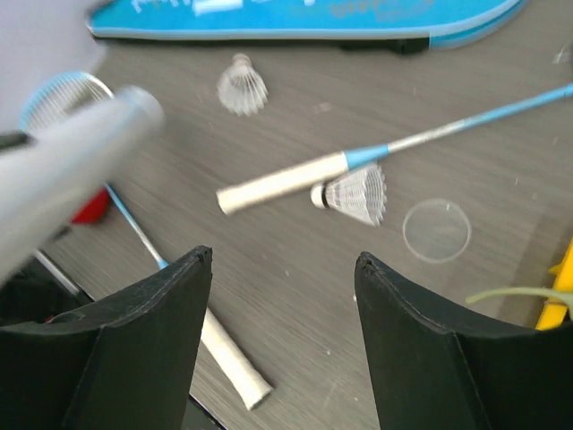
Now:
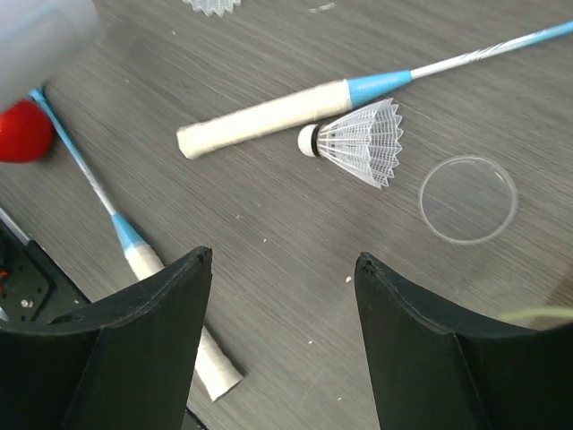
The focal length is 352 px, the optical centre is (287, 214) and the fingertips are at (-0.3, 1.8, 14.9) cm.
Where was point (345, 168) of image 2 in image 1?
[347, 213]
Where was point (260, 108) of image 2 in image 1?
[280, 174]
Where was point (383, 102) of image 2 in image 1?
[370, 165]
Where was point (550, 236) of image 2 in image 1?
[498, 254]
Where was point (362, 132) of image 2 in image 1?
[358, 185]
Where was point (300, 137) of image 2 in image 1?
[312, 192]
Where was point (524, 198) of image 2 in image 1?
[476, 228]
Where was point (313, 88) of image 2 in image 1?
[320, 157]
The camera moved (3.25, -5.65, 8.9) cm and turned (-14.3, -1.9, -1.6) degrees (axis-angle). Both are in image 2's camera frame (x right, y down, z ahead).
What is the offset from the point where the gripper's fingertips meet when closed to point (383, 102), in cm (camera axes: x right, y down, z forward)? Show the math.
In image 1: (370, 165)
Lens distortion: small
With the camera's turn undone = (370, 165) rotated by (14.3, 1.9, 1.6) degrees = (391, 72)
Parallax in y = 72 − 102 = -30 px
Pixels from centre = 72 − 214 = -142 px
Depth = (focal length × move down − pixels from centre × move ahead) ÷ parallax = (352 × (-5.65) − (-142) × 8.9) ÷ (-30) = (-1988.8 − (-1263.8)) ÷ (-30) = -725 ÷ (-30) = 24.2 cm
Right of the camera = (x − centre x) × depth ÷ focal length = (383 − 287) × 24.2 ÷ 352 = 6.6 cm
Down from the camera = (y − centre y) × depth ÷ focal length = (102 − 214) × 24.2 ÷ 352 = -7.7 cm
Offset = (right, down, depth) − fingertips = (6.6, -7.7, 24.2) − (-0.3, 1.8, 14.9) = (6.9, -9.5, 9.3) cm
Between the fingers? no
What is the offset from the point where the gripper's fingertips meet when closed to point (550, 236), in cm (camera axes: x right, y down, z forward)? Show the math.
In image 1: (498, 254)
Lens distortion: small
With the camera's turn undone = (498, 254) rotated by (14.3, 1.9, 1.6) degrees = (514, 172)
Parallax in y = 172 − 236 = -64 px
Pixels from centre = 172 − 214 = -42 px
Depth = (focal length × move down − pixels from centre × move ahead) ÷ parallax = (352 × (-5.65) − (-42) × 8.9) ÷ (-64) = (-1988.8 − (-373.8)) ÷ (-64) = -1615 ÷ (-64) = 25.2 cm
Right of the camera ≈ 19.0 cm
Down from the camera ≈ 1.6 cm
Offset = (right, down, depth) − fingertips = (19.0, 1.6, 25.2) − (-0.3, 1.8, 14.9) = (19.3, -0.2, 10.3) cm
Between the fingers? no
